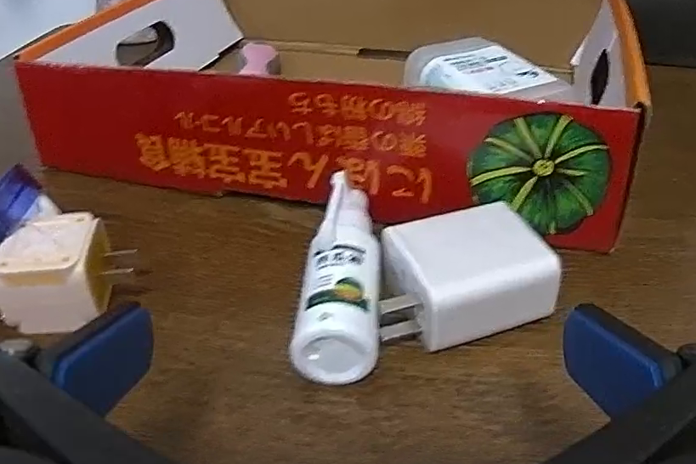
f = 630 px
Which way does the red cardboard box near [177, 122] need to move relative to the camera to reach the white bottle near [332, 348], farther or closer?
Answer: closer
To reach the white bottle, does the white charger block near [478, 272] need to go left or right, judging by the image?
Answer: left
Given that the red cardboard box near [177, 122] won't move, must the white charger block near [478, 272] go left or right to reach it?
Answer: left
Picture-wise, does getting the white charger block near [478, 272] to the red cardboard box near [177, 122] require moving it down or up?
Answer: up
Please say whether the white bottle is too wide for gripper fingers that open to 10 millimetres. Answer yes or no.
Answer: yes
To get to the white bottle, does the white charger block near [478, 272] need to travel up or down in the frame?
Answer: down
